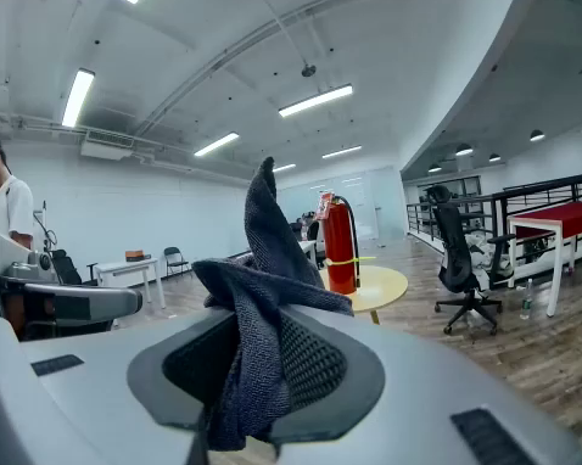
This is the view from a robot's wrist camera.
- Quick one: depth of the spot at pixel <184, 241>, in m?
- Estimated at 4.377 m.
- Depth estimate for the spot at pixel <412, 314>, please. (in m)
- That's 1.678 m.
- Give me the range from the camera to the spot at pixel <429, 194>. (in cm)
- Somewhere near 136.9 cm.
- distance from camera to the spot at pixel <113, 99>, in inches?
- Its depth is about 66.5 in.
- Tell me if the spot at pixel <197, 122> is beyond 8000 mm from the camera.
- No.
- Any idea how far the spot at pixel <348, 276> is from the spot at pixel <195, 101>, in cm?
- That's roughly 397.7 cm.
